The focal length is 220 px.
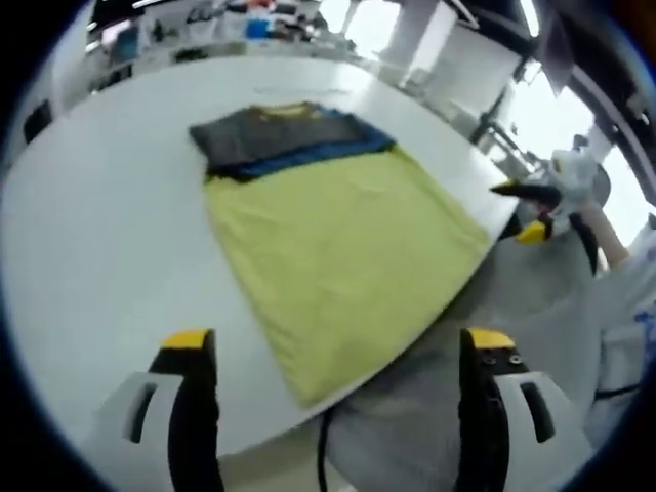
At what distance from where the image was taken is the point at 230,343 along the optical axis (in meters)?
0.138

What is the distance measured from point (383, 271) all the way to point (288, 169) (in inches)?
6.73

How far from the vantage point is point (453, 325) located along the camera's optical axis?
0.208 m

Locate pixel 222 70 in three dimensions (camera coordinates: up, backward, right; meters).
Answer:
(0.578, -0.494, -0.384)

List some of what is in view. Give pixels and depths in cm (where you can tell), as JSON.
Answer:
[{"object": "white table", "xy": [103, 246]}, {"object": "yellow rectangular template", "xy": [338, 256], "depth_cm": 21.1}, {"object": "folded garment", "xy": [287, 138], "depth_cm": 30.0}]

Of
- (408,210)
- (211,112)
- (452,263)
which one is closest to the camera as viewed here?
(452,263)

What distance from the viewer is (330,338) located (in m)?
0.162

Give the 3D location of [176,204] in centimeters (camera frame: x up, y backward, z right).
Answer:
(3.9, -19.0, -17.4)

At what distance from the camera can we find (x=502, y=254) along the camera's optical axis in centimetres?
30.6

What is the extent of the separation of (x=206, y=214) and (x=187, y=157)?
4.77 inches

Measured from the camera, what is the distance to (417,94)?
9.617 feet

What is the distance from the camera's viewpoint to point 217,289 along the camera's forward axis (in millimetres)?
159

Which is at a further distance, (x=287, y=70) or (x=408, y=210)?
(x=287, y=70)

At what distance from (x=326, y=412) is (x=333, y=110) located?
0.512 metres

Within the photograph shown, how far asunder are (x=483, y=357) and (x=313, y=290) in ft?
0.465

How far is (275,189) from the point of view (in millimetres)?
239

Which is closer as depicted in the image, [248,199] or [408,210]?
[248,199]

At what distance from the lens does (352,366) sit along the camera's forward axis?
6.02 inches
